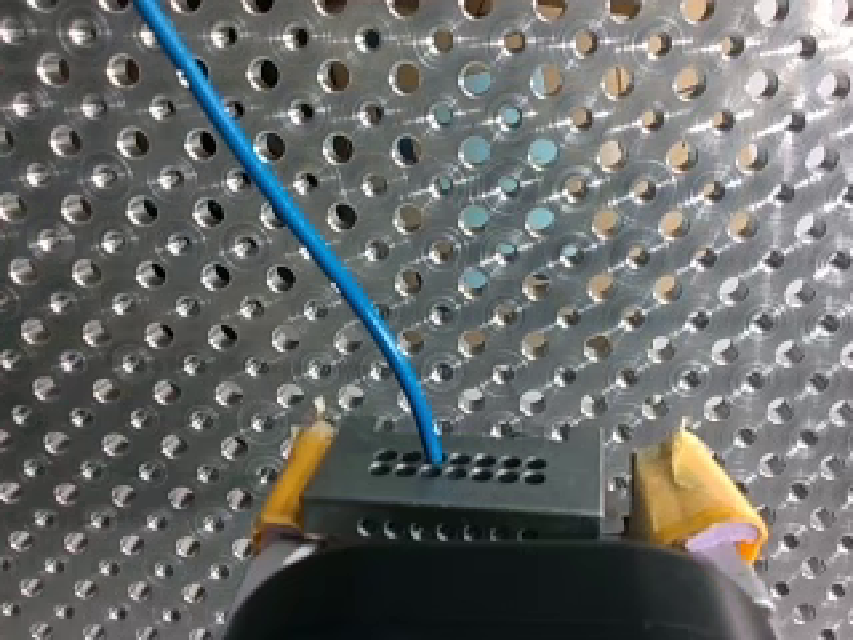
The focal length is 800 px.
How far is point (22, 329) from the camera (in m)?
0.260
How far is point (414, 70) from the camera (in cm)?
22.9
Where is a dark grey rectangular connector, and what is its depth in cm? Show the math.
Pixel: (515, 489)
Endpoints: (316, 477), (601, 488)
Size in pixels = √((601 - 316)² + (488 - 477)²) = 285 px
Real size ≈ 4.0 cm
Depth = focal length × real size / size in pixels = 800 × 4.0 / 285 = 11.2 cm
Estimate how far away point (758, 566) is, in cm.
28.9
